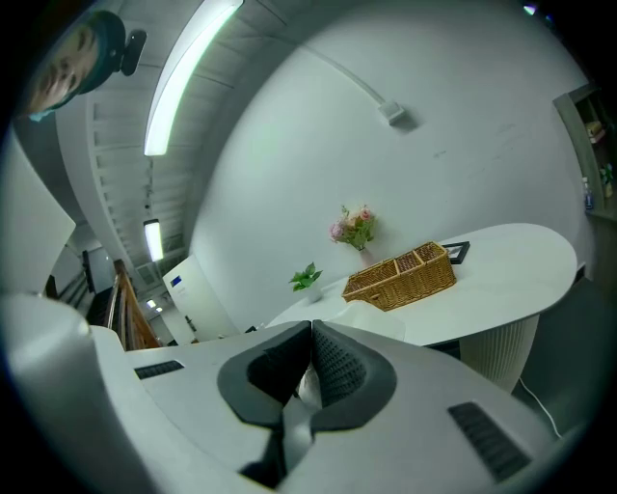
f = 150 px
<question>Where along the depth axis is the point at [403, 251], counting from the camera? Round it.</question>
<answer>27 in, roughly.</answer>
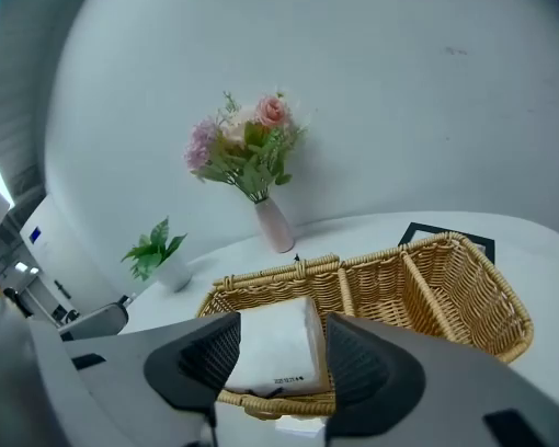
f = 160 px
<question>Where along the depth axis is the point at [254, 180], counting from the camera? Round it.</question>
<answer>12 in, roughly.</answer>
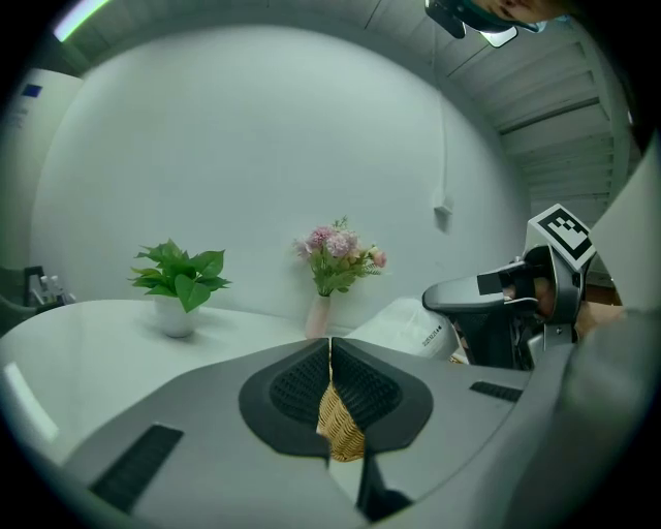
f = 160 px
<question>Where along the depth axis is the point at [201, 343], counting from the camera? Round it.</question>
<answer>10 in, roughly.</answer>
